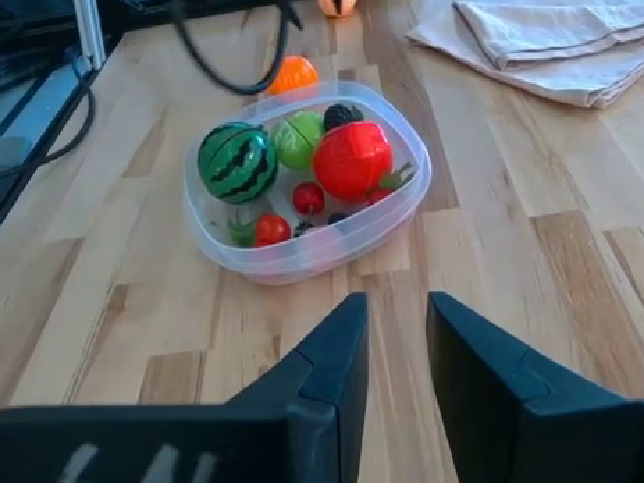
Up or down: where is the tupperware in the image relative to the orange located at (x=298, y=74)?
down
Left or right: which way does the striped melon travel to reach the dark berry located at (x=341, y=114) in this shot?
right
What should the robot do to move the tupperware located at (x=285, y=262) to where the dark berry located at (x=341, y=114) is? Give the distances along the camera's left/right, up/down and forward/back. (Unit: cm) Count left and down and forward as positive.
(-3.0, -10.5, 6.6)
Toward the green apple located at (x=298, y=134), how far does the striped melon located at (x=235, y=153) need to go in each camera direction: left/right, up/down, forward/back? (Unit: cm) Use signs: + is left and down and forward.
(-4.0, -1.8, 2.2)
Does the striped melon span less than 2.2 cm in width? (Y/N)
N
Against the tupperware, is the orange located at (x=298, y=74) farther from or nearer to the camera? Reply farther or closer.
farther
